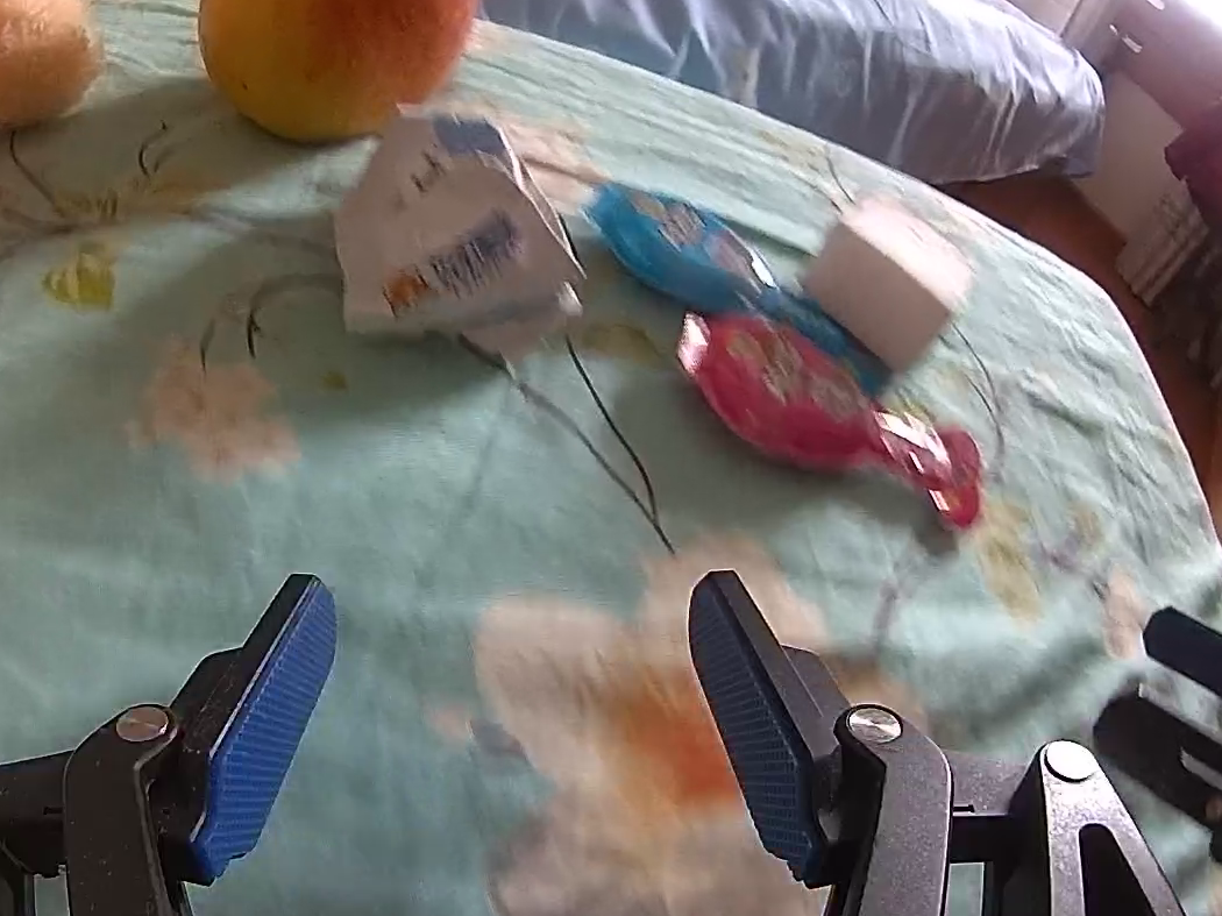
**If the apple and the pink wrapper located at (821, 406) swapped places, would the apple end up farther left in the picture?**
No

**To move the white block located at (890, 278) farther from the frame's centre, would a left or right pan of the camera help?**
Left

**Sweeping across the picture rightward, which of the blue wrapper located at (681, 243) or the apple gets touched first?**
The apple

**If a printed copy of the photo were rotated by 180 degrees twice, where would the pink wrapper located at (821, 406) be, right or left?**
Right

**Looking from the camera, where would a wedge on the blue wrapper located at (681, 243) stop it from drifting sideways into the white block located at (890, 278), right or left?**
Right

